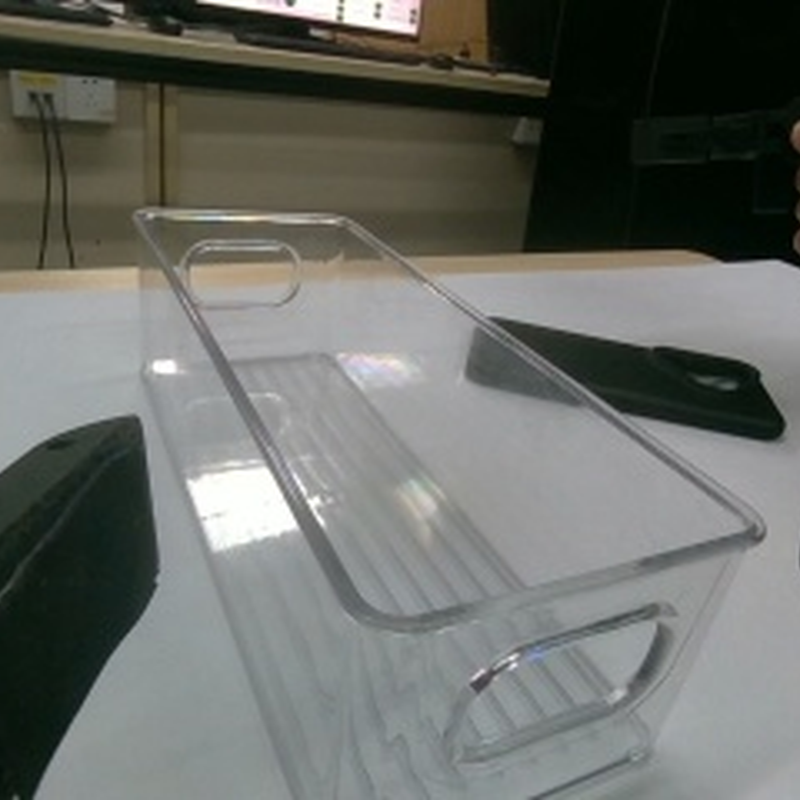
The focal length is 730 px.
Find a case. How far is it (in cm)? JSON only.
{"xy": [471, 551], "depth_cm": 25.3}
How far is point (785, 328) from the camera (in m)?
0.537
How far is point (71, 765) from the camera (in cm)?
17.3
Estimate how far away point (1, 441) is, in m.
0.278
